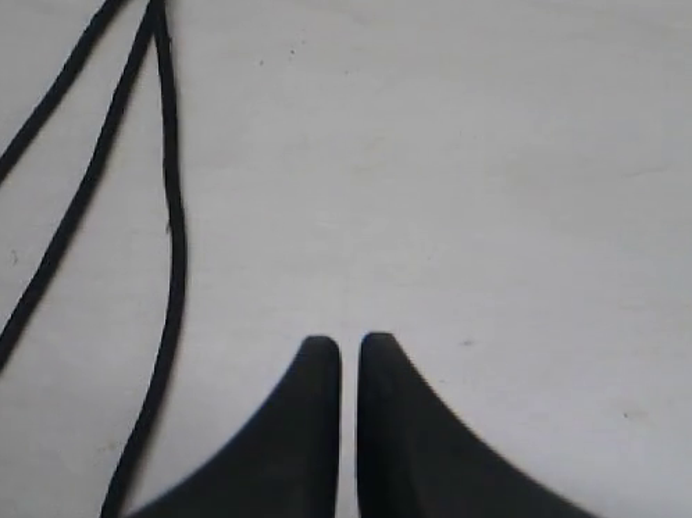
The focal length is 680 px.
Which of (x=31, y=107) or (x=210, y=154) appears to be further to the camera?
(x=31, y=107)

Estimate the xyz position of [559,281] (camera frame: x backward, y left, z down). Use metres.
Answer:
(-0.272, -0.083, 0.008)

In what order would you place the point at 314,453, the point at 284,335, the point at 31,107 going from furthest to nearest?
1. the point at 31,107
2. the point at 284,335
3. the point at 314,453

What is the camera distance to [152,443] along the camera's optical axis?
28.0 centimetres

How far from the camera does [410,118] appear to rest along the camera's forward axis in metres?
0.304

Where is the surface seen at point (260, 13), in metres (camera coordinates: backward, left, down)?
(-0.335, 0.043, -0.123)

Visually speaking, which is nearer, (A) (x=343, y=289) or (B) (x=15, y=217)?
(A) (x=343, y=289)

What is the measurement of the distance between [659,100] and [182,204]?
0.210 m

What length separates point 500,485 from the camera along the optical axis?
71 mm

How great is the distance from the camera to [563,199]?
0.281 meters

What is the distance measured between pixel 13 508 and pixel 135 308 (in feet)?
0.301

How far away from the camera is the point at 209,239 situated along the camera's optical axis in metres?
0.303

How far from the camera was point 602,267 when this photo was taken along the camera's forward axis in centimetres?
27.1

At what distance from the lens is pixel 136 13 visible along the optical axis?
348 mm

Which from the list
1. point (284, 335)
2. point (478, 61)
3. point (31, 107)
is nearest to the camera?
point (284, 335)

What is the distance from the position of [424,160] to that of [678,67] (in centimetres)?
11.2

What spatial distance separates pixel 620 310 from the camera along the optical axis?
0.868 ft

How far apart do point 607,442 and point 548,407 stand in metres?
0.023

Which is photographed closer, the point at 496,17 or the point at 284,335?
the point at 284,335

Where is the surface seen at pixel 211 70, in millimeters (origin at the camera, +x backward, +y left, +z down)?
(-330, 66, -93)

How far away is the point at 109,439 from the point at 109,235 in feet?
0.295

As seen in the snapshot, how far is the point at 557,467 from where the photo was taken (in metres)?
0.252

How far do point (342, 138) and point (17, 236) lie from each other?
16.0 centimetres
